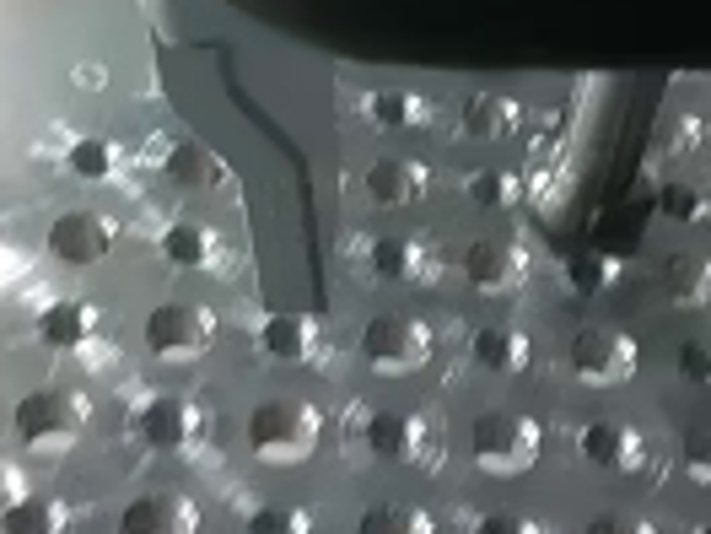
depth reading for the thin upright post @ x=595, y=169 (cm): 22.5
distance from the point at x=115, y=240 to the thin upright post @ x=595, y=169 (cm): 6.6
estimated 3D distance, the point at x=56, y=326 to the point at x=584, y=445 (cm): 7.0
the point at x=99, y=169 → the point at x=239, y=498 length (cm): 5.5
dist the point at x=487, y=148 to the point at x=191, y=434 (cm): 6.4
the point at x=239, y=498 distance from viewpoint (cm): 20.4
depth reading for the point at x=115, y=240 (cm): 22.5
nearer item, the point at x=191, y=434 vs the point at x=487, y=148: point at x=191, y=434
